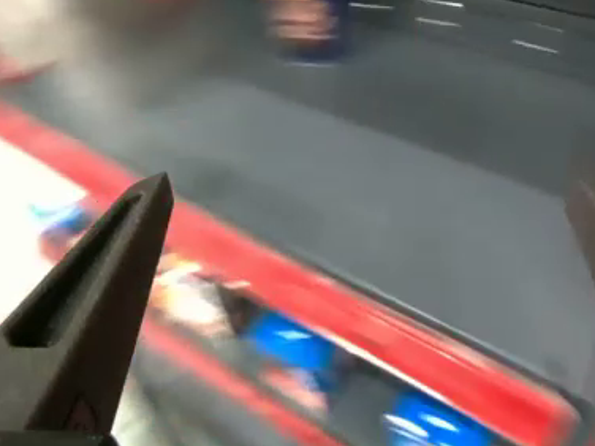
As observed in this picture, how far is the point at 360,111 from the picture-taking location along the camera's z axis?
44.1 centimetres

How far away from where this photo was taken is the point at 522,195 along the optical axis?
35.9 centimetres

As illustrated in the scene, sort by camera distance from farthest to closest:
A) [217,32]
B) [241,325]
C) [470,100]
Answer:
[241,325] → [217,32] → [470,100]

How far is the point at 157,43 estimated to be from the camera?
1.806ft

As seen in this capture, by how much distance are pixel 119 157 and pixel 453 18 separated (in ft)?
1.129

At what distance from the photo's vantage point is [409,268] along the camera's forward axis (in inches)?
13.28

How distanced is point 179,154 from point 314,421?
41.4cm

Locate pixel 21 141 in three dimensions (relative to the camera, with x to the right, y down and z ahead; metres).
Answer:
(-0.242, -0.072, 0.471)

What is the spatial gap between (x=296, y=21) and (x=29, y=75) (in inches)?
11.01

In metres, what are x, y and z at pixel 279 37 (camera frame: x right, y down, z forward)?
(-0.016, -0.177, 0.490)

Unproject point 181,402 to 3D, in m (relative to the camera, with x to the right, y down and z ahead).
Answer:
(-0.238, 0.372, 1.103)

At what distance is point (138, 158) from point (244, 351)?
40.8 cm

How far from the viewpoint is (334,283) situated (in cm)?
34.1

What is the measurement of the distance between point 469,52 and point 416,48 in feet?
0.163

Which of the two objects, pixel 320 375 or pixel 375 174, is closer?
pixel 375 174

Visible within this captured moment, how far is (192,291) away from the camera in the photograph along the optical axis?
0.683 m

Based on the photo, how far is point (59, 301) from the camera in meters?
0.088

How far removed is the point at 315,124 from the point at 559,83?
0.215m

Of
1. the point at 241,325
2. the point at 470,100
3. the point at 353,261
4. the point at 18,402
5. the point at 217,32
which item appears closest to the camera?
the point at 18,402

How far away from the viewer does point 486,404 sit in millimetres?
300

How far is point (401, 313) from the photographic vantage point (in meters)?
0.323

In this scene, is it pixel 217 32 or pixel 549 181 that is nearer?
pixel 549 181

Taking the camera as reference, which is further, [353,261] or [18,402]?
[353,261]
